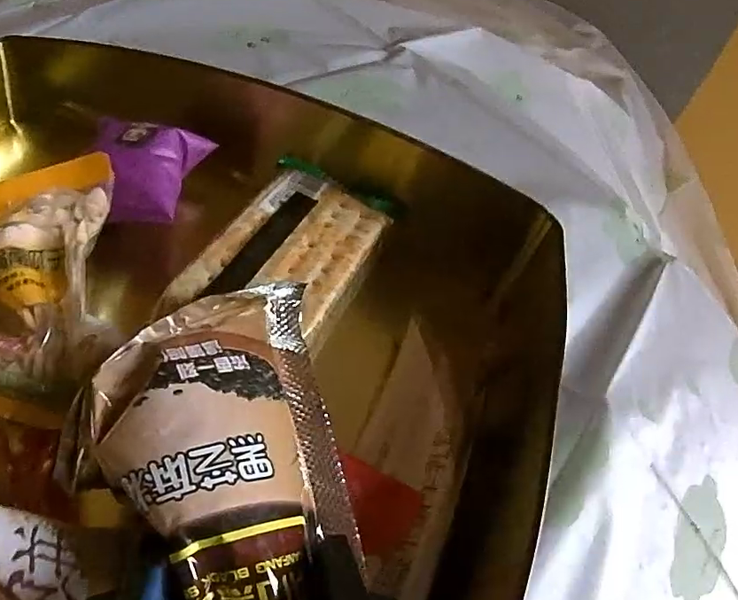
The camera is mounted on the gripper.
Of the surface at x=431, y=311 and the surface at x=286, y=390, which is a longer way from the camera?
The surface at x=431, y=311

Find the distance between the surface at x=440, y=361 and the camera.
0.177 m

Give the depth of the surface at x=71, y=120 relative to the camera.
0.235 m

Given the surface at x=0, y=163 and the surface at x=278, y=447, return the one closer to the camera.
The surface at x=278, y=447

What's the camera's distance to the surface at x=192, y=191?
0.223 m

